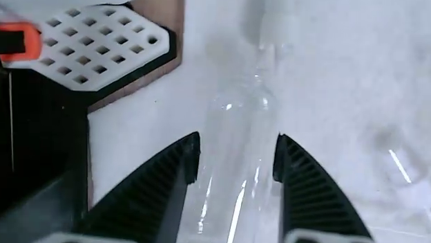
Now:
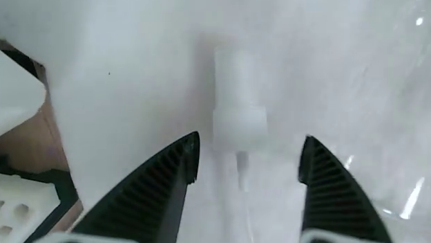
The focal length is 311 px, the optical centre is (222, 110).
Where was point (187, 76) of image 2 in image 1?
[283, 4]
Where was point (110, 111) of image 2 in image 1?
[224, 9]
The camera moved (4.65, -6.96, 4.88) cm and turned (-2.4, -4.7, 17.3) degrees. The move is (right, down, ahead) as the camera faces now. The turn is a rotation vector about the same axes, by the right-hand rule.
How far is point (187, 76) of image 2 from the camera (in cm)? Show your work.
Same point in image 1: (283, 4)
Lens distortion: small
With the camera's turn undone = (283, 4) rotated by (2.4, 4.7, -17.3) degrees = (273, -30)
Shift in y = -30 − 76 = -106 px
Pixels from centre = -30 − 110 = -140 px
Depth = (focal length × move down − pixels from centre × move ahead) / shift = (311 × (-6.96) − (-140) × 4.88) / (-106) = (-2164.56 − (-683.2)) / (-106) = -1481.36 / (-106) = 14.0 cm
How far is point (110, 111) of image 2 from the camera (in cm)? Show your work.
Same point in image 1: (224, 9)
Lens distortion: small
With the camera's turn undone = (224, 9) rotated by (2.4, 4.7, -17.3) degrees = (217, -5)
Shift in y = -5 − 111 = -116 px
Pixels from centre = -5 − 110 = -115 px
Depth = (focal length × move down − pixels from centre × move ahead) / shift = (311 × (-6.96) − (-115) × 4.88) / (-116) = (-2164.56 − (-561.2)) / (-116) = -1603.36 / (-116) = 13.8 cm
